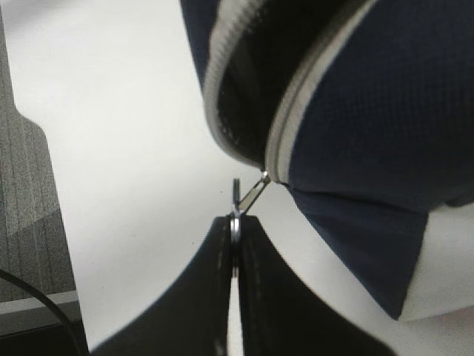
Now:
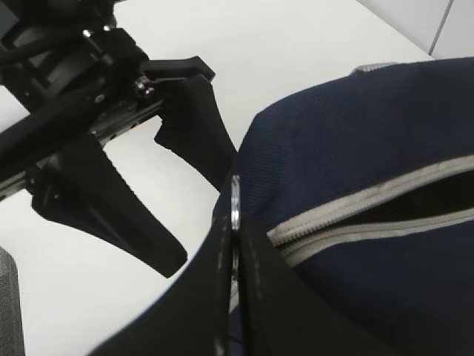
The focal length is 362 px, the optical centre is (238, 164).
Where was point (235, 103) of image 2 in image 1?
out of view
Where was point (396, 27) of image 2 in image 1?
out of view
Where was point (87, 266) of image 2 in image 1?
[128, 121]
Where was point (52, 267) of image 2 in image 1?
[89, 127]
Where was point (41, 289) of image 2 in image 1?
[79, 151]
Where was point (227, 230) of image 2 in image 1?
on the gripper
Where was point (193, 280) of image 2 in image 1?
on the gripper
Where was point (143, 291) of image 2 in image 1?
[198, 141]
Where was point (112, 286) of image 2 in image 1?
[161, 139]
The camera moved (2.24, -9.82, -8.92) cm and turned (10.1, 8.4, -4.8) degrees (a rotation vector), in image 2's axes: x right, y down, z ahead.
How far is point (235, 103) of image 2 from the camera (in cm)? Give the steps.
In image 1: out of view, so can't triangulate
Depth ≈ 51.3 cm
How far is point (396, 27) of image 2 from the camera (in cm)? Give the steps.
In image 1: out of view, so can't triangulate
Depth ≈ 57.6 cm
